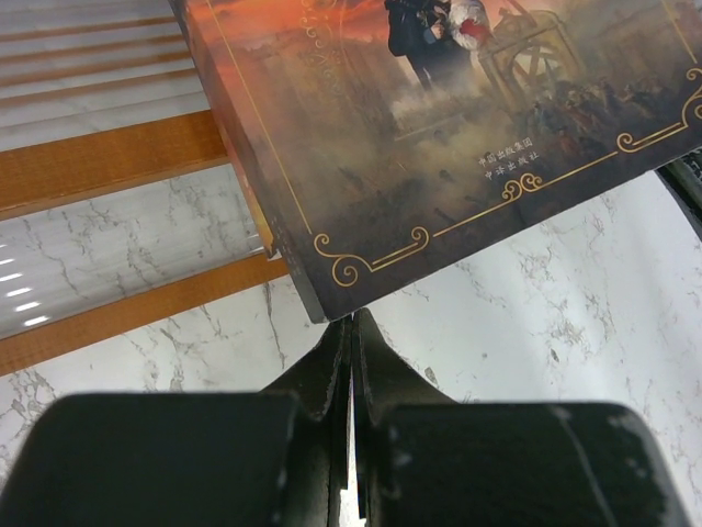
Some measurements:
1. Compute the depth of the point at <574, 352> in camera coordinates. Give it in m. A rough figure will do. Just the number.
0.40
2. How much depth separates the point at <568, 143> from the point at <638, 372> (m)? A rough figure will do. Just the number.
0.29
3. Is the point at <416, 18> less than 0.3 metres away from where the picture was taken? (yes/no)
yes
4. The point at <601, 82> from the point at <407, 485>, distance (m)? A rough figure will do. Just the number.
0.14
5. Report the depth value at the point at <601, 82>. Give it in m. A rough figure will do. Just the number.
0.13
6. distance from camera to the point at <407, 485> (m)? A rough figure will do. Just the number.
0.03
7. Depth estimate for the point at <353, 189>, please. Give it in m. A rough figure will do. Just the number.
0.12
